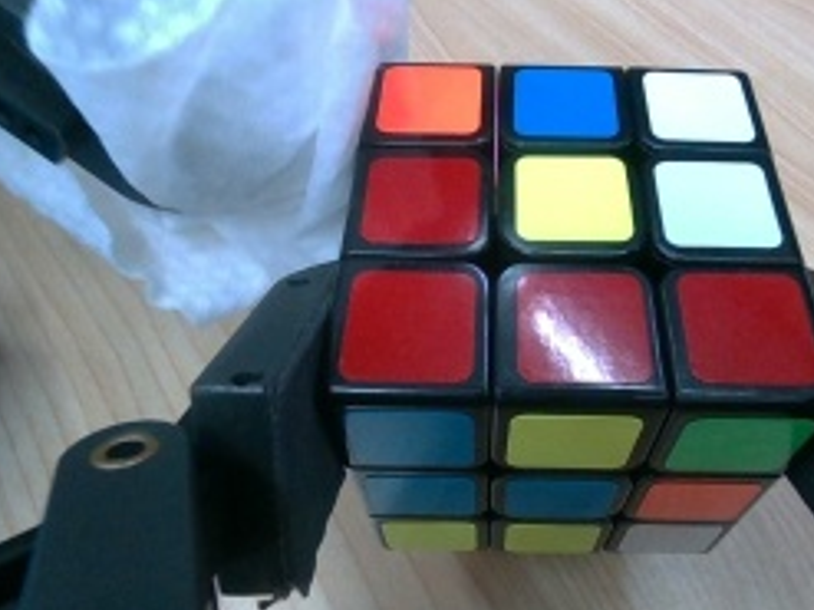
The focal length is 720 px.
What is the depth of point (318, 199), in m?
0.10
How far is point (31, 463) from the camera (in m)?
0.15
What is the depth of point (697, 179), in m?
0.08
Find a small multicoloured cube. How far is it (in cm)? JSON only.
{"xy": [581, 384], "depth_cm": 6.8}
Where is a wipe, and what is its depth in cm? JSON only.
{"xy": [222, 4], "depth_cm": 8.0}
